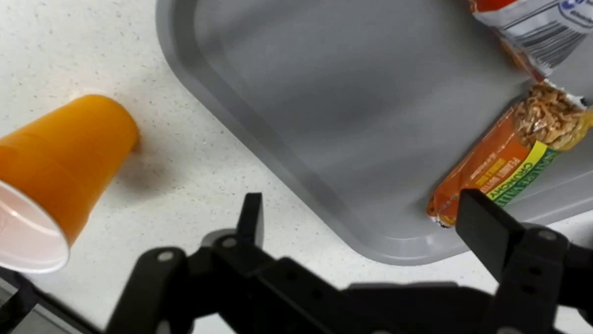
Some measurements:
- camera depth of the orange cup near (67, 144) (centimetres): 23.6
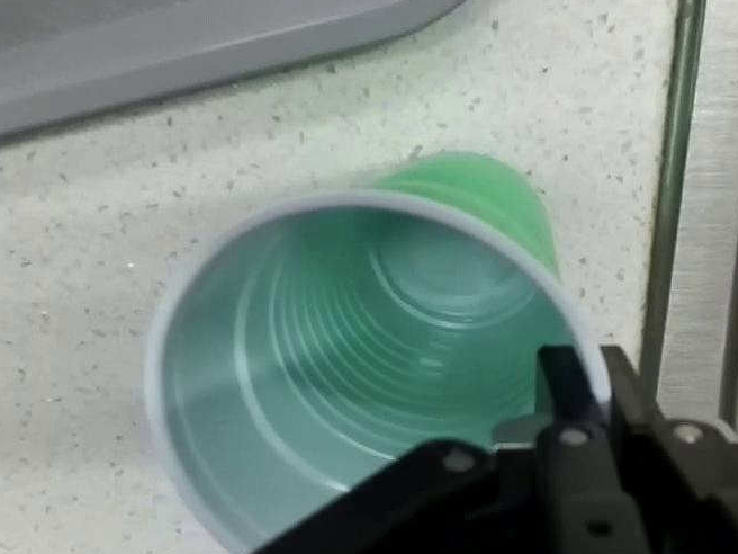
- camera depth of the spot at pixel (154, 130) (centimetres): 26.1
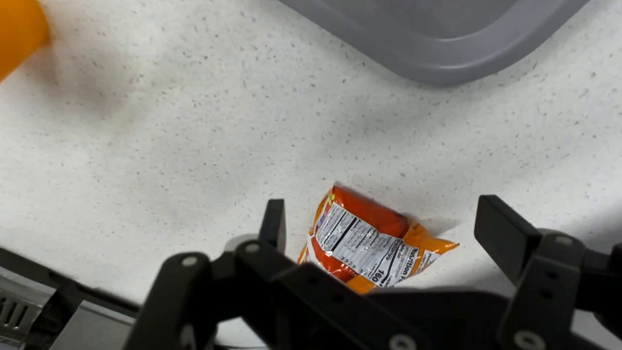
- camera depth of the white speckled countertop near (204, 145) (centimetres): 27.4
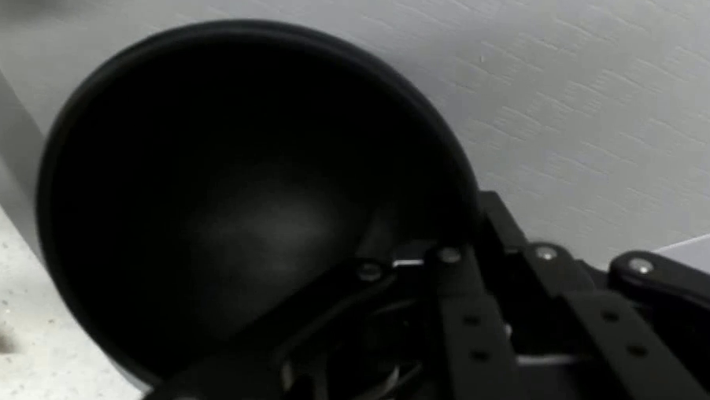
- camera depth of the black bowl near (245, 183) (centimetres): 19.0
